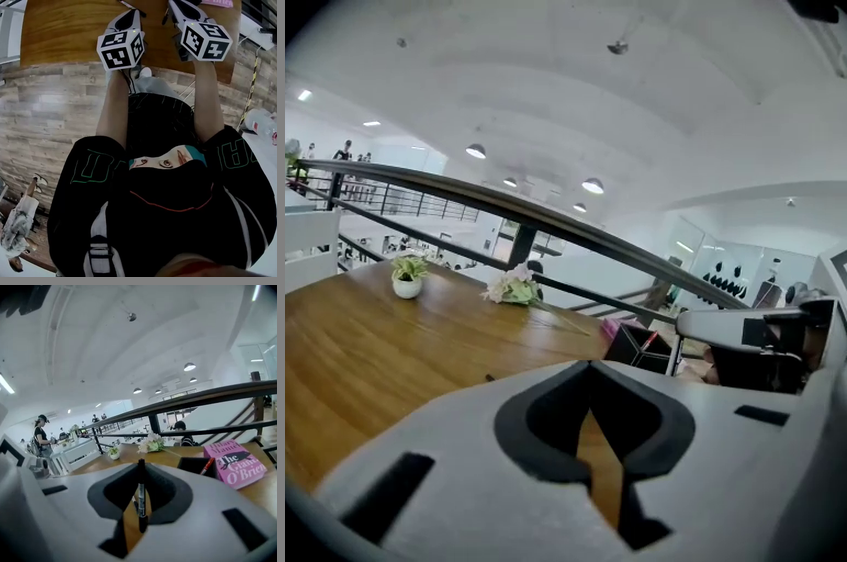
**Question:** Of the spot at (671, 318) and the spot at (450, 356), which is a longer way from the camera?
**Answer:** The spot at (671, 318) sits farther back.

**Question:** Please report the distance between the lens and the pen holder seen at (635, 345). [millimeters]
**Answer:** Roughly 224 millimeters.

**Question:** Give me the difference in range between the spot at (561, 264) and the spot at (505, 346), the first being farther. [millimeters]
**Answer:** Looks like 1776 millimeters.

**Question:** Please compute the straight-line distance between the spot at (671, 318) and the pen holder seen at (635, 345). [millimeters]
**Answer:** 607 millimeters or so.

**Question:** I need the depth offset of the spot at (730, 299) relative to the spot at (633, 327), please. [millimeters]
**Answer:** My estimate is 346 millimeters.

